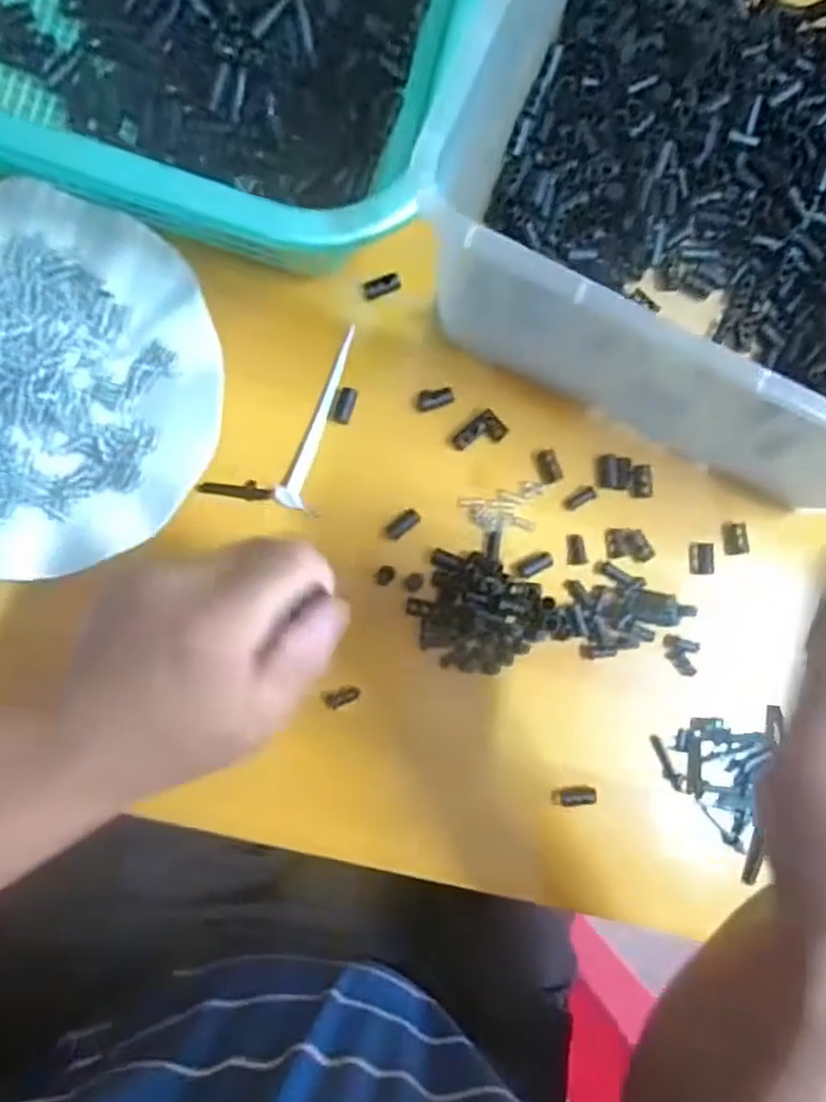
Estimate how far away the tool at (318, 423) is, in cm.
37.8
